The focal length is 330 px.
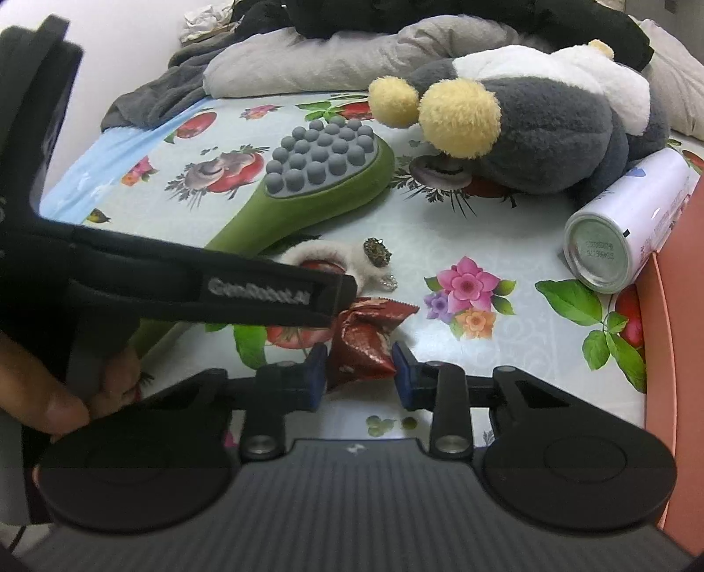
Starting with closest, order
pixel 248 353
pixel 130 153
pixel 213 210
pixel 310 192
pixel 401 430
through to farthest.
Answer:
pixel 401 430
pixel 248 353
pixel 310 192
pixel 213 210
pixel 130 153

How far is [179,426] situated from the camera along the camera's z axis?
0.202 ft

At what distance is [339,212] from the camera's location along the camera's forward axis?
9.47 inches

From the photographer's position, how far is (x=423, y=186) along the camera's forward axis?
266mm

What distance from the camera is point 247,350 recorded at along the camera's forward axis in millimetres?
196

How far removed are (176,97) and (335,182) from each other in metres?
0.503

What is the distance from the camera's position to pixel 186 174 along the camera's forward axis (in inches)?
13.18

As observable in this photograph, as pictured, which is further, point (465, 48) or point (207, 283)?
point (465, 48)

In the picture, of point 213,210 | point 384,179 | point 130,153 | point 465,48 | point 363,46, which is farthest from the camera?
point 130,153

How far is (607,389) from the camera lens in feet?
0.471

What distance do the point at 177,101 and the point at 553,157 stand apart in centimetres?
62.2

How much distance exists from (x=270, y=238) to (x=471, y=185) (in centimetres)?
17.0

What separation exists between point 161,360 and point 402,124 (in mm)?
261

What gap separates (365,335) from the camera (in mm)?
155

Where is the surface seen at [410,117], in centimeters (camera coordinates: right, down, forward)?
(4.3, -12.5, 23.8)

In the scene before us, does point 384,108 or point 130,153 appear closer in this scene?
point 384,108

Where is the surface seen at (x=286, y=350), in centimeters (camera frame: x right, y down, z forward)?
(-4.3, 4.7, 19.2)

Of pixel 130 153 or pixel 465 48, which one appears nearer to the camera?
pixel 465 48

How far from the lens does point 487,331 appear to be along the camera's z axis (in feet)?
0.597

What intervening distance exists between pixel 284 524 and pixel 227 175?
0.337 m

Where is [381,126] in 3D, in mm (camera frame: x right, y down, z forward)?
(26, -157, 325)

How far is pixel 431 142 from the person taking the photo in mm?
185

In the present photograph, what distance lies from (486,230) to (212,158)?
0.309 meters
